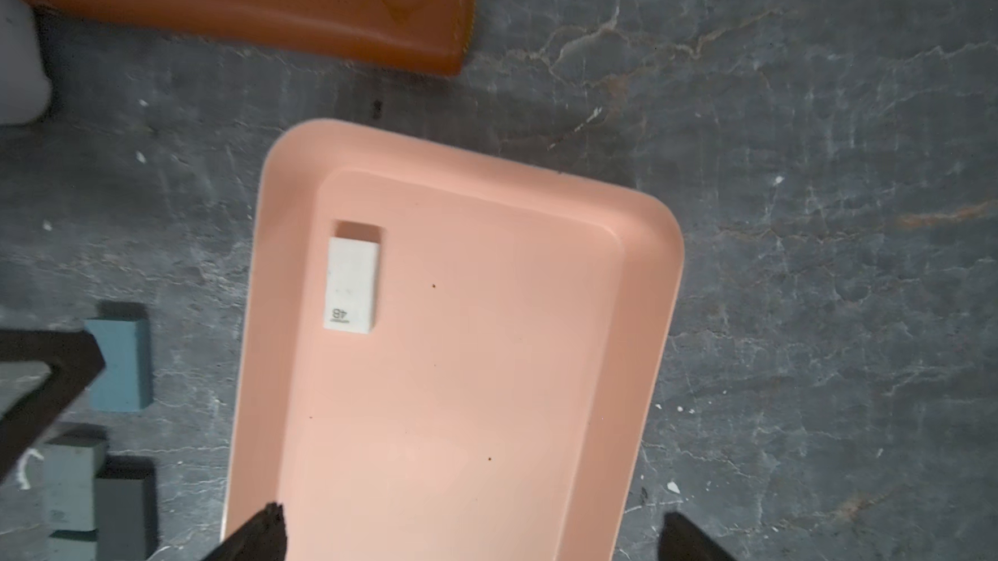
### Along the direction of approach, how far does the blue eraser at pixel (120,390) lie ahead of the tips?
9.3 cm

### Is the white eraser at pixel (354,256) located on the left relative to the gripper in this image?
Yes

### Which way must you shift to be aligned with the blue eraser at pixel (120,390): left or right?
Left

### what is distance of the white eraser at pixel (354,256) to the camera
19.5 cm

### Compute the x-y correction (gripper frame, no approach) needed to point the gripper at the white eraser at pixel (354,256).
6.4 cm left and 2.5 cm up

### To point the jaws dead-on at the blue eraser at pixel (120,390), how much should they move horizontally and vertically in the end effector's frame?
18.4 cm left and 3.2 cm down

